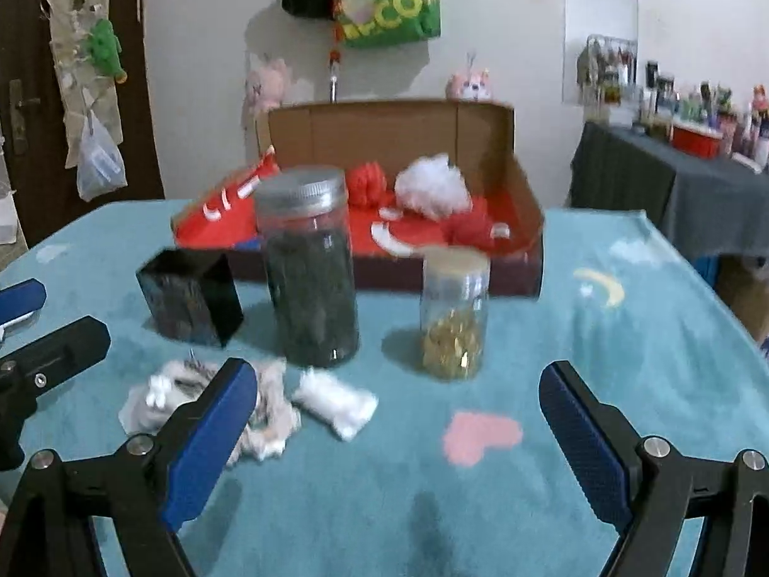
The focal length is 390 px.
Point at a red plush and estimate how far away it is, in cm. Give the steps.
Location: (365, 181)
Edges: (366, 163), (366, 208)
Span in pixels = 208 - 163 = 45 px
Real span ≈ 5.9 cm
Depth = focal length × real span / span in pixels = 390 × 5.9 / 45 = 51.1 cm
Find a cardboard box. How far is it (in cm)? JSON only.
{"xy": [351, 133], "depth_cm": 53.8}
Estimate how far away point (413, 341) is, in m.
0.286
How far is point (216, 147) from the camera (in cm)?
151.5
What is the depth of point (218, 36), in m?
1.281
